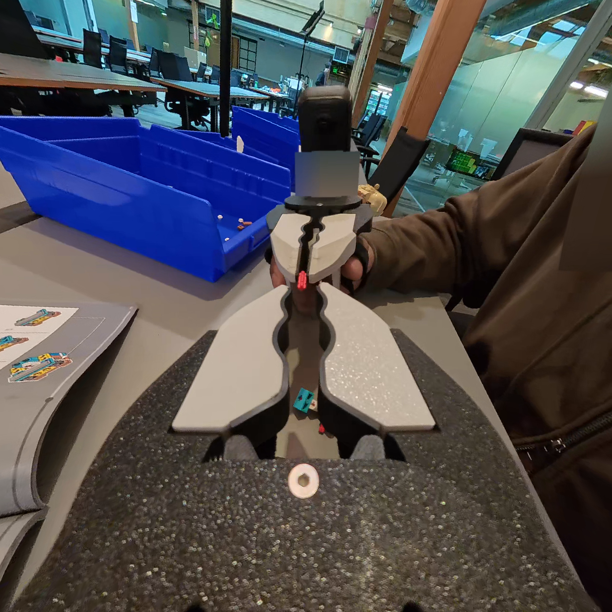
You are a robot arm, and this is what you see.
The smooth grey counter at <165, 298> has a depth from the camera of 0.275m.
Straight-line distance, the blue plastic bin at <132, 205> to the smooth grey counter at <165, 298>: 0.103m.
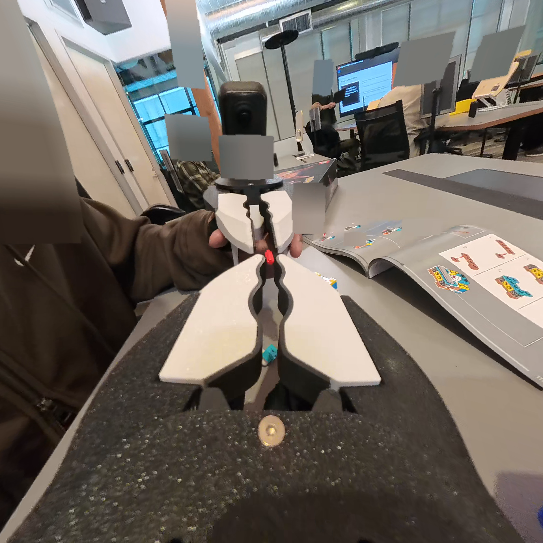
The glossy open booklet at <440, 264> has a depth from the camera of 0.226m.
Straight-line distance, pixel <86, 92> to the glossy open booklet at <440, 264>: 3.876m.
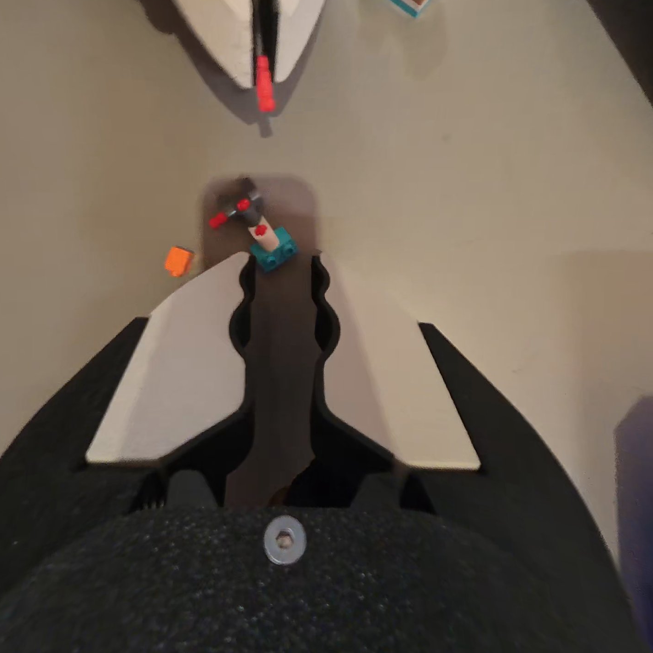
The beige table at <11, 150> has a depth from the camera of 0.141m.
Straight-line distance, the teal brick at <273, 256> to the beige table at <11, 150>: 0.129m.
